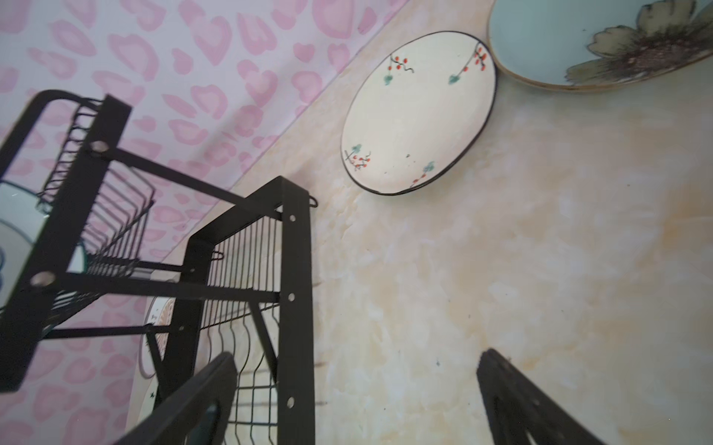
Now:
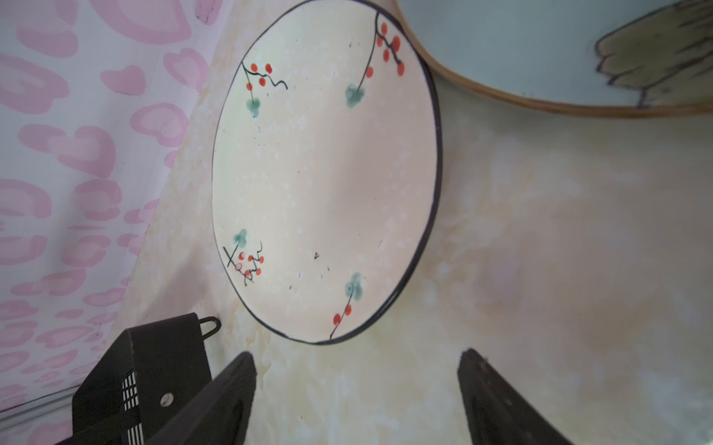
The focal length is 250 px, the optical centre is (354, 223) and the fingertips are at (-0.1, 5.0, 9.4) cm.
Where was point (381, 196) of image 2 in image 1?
[456, 127]
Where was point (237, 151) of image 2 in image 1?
[369, 101]
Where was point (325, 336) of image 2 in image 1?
[406, 188]
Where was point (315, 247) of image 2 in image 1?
[408, 151]
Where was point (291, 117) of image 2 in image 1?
[411, 87]
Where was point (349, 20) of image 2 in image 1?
[461, 44]
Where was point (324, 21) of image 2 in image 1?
[446, 42]
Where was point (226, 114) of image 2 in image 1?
[369, 81]
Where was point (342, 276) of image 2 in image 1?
[422, 163]
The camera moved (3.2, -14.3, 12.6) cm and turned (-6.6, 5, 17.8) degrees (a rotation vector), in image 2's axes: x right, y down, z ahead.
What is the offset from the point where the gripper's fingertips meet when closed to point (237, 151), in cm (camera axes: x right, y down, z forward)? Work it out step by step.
In image 1: (369, 101)
Lens distortion: small, but non-square pixels can throw off triangulation
Depth by eye ≈ 21.0 cm
Right of the camera ≈ -9.9 cm
Down from the camera ≈ -5.7 cm
Offset = (right, down, depth) - fingertips = (-9.9, -5.7, 21.0) - (-0.1, 5.0, 9.4) = (-9.8, -10.7, 11.6) cm
If I closed now, would that point be between the fingertips? no
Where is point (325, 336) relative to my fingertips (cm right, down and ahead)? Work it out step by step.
In image 1: (406, 188)
Lens distortion: small
Corrected for the turn = (406, 188) rotated by (6.6, -5, -17.8) degrees = (367, 148)
Disparity in y = 148 - 336 = -188 px
Pixels from centre = 148 - 223 = -75 px
Depth = (focal length × move down - pixels from centre × move ahead) / disparity = (250 × (-14.3) - (-75) × 12.6) / (-188) = (-3575 - (-945)) / (-188) = -2630 / (-188) = 14.0 cm
Right of the camera ≈ -1.6 cm
Down from the camera ≈ 5.9 cm
Offset = (right, down, depth) - fingertips = (-1.6, 5.9, 14.0) - (-0.1, 5.0, 9.4) = (-1.5, 0.9, 4.6) cm
If I closed now, would that point be between the fingertips? no
